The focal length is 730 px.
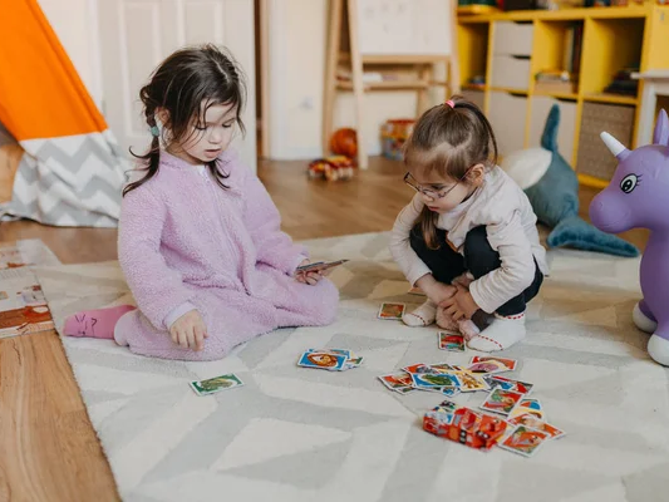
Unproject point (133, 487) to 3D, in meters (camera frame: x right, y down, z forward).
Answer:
(-0.29, 0.34, 1.05)

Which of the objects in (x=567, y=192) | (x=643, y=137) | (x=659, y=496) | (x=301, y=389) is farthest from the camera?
(x=643, y=137)

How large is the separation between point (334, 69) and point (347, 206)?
1.28 meters

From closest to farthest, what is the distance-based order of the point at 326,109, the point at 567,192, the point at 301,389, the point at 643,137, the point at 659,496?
the point at 659,496
the point at 301,389
the point at 567,192
the point at 643,137
the point at 326,109

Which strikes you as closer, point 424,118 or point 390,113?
point 424,118

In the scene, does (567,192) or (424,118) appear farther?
(567,192)

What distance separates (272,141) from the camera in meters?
4.10

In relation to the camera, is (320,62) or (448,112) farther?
(320,62)

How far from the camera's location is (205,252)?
5.14 ft

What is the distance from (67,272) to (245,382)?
891 millimetres

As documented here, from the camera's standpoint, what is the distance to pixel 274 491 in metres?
1.04

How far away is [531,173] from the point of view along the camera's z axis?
8.45 ft

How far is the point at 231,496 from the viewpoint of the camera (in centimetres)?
103

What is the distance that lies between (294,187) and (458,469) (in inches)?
91.8

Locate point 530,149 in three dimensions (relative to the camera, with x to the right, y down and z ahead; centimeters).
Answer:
(73, -38, 268)

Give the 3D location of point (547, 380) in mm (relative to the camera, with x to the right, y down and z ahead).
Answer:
(415, 253, 1406)

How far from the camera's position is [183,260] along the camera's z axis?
1583mm

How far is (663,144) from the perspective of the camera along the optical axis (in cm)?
147

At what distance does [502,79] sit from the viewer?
163 inches

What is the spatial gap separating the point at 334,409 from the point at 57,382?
55 cm

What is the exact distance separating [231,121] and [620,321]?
3.37 ft

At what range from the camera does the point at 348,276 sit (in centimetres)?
206

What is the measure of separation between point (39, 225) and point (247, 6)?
130 cm
